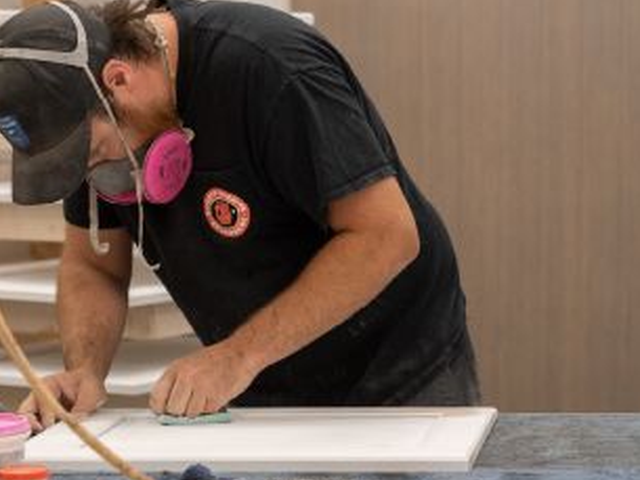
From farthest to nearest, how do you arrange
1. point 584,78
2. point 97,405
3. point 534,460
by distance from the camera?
point 584,78, point 97,405, point 534,460

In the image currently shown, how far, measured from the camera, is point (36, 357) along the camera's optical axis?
13.9ft

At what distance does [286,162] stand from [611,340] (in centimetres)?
240

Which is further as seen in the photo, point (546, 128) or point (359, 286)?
point (546, 128)

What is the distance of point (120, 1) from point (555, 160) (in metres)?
2.31

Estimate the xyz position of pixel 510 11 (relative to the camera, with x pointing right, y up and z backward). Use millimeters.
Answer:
(489, 587, -4879)

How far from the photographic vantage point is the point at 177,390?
8.71ft

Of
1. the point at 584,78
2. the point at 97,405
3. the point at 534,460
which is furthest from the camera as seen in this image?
the point at 584,78

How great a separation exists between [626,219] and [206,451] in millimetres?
2677

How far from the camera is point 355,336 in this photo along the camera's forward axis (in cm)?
299

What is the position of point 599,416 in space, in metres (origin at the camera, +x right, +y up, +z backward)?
(0.39, -0.25, -2.68)

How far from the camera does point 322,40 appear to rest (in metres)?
2.83

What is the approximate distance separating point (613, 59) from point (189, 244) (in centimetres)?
221

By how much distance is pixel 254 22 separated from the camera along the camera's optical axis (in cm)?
279

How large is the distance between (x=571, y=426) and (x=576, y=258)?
7.74 feet

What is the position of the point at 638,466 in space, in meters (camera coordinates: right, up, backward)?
(0.39, -0.28, -2.34)

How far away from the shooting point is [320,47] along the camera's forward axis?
2.80 m

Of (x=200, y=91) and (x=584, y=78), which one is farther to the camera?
(x=584, y=78)

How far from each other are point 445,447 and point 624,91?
2.61 m

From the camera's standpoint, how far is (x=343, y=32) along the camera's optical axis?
495cm

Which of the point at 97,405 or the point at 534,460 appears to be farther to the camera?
the point at 97,405

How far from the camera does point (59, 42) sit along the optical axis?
2.51 m

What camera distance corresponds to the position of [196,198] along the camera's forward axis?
2845 mm
